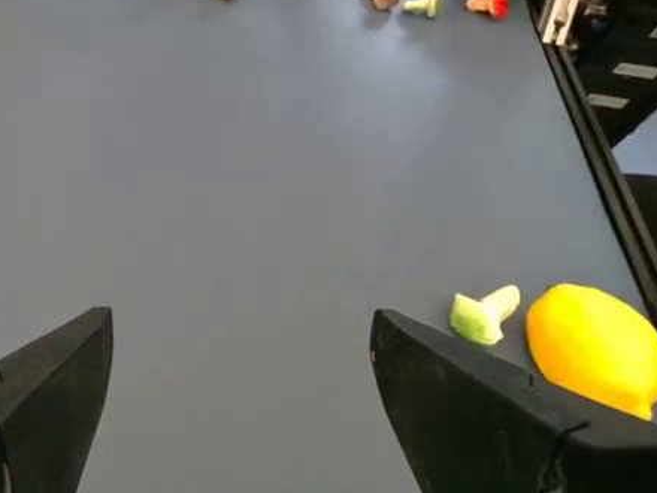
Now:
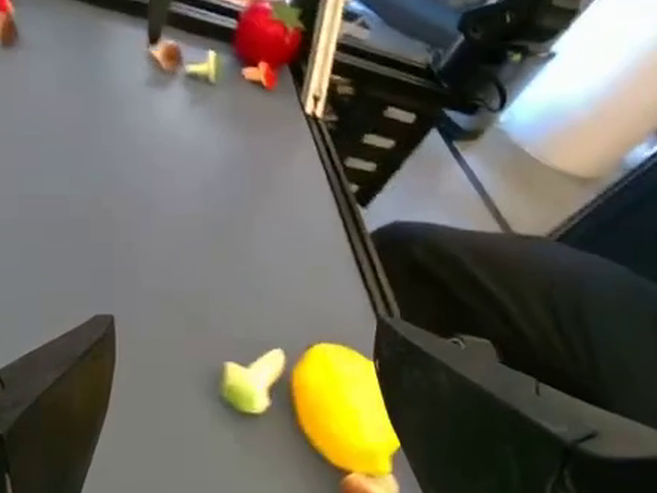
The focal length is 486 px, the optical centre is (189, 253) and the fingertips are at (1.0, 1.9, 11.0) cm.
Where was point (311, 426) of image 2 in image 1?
[550, 361]
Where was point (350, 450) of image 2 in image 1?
[601, 389]
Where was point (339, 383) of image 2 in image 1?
[584, 323]
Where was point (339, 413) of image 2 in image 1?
[588, 351]
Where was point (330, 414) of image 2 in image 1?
[576, 352]
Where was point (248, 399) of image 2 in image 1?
[478, 330]
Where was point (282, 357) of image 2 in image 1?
[517, 294]
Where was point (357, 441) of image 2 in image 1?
[612, 380]
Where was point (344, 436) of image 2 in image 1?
[594, 374]
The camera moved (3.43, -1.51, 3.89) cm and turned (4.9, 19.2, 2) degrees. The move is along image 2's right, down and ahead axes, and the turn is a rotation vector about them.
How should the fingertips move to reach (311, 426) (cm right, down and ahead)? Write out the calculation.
Match in image 1: (550, 361)
Lens distortion: small
Corrected for the turn = (550, 361) rotated by (-4.9, -19.2, -2) degrees = (349, 376)
Disparity in y = 376 - 426 = -50 px
Pixels from centre = 376 - 253 = 123 px
Depth = (focal length · move down - pixels from centre · move ahead) / disparity = (486 · (-1.51) - 123 · 3.89) / (-50) = (-733.86 - 478.47) / (-50) = -1212.33 / (-50) = 24.2 cm
Right of the camera = (x - centre x) · depth / focal length = (311 - 189) · 24.2 / 486 = 6.1 cm
Down from the camera = (y - centre y) · depth / focal length = (426 - 253) · 24.2 / 486 = 8.6 cm
From the fingertips = (right, down, depth) - fingertips = (6.1, 8.6, 24.2) - (1.0, 1.9, 11.0) = (5.1, 6.7, 13.2) cm
Between the fingers? no
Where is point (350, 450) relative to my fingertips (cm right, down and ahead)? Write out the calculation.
Match in image 1: (601, 389)
Lens distortion: small
Corrected for the turn = (601, 389) rotated by (-4.9, -19.2, -2) degrees = (386, 395)
Disparity in y = 395 - 450 = -55 px
Pixels from centre = 395 - 253 = 142 px
Depth = (focal length · move down - pixels from centre · move ahead) / disparity = (486 · (-1.51) - 142 · 3.89) / (-55) = (-733.86 - 552.38) / (-55) = -1286.24 / (-55) = 23.4 cm
Right of the camera = (x - centre x) · depth / focal length = (350 - 189) · 23.4 / 486 = 7.8 cm
Down from the camera = (y - centre y) · depth / focal length = (450 - 253) · 23.4 / 486 = 9.5 cm
From the fingertips = (right, down, depth) - fingertips = (7.8, 9.5, 23.4) - (1.0, 1.9, 11.0) = (6.8, 7.6, 12.4) cm
Between the fingers? no
